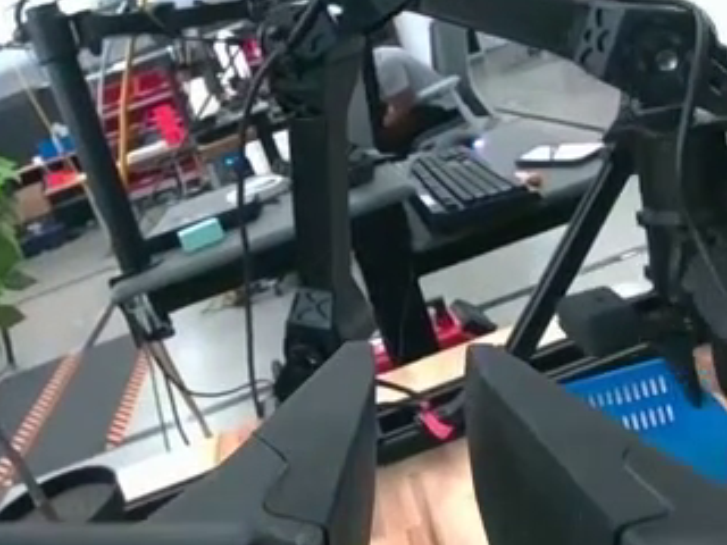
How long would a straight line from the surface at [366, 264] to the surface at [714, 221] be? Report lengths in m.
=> Estimated: 0.660 meters.
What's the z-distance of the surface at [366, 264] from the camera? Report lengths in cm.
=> About 109.2 centimeters from the camera.
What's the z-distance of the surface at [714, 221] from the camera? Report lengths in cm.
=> It's roughly 47.0 centimeters from the lens.
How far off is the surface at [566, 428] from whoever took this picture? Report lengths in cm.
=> That's 7.7 centimeters.
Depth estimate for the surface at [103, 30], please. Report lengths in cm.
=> It's 99.1 centimeters away.
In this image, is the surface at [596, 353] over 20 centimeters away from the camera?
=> yep
